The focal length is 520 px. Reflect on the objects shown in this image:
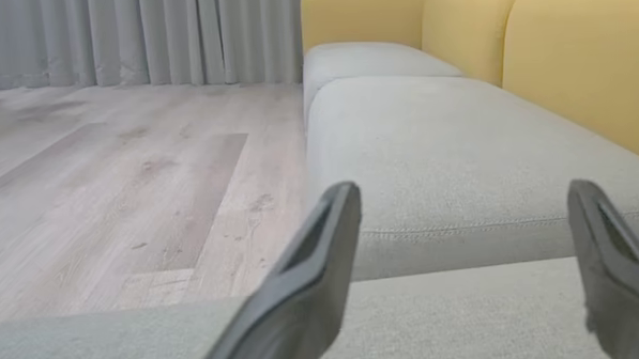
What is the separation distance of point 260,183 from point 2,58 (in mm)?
2500

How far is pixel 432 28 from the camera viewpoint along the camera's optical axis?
243.5 centimetres

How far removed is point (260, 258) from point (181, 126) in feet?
4.598

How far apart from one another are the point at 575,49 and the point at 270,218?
90.6 cm

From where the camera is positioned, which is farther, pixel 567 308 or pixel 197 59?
pixel 197 59

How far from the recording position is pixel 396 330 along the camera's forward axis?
1.174 ft

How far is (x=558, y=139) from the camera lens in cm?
86.4

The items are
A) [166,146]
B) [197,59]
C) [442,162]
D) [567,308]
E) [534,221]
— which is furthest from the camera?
[197,59]

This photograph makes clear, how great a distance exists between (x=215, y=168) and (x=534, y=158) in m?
1.364

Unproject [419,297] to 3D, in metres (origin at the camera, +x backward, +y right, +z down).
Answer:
(-0.404, 0.076, 0.092)

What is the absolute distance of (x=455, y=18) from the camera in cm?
205.0

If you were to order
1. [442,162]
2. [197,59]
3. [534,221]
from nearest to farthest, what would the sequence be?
[534,221] → [442,162] → [197,59]

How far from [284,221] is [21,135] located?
1493mm

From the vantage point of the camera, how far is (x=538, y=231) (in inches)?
23.92

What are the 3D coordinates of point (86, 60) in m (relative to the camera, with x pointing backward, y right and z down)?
(-3.559, -1.366, -0.726)

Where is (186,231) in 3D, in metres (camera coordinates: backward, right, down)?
(-1.454, -0.320, 0.129)

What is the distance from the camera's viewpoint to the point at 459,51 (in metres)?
1.986

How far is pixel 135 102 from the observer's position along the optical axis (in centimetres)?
308.4

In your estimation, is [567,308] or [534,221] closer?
[567,308]

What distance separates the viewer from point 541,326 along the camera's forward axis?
13.32 inches

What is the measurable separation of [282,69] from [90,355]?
334.3 centimetres

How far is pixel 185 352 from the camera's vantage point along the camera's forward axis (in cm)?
36.5
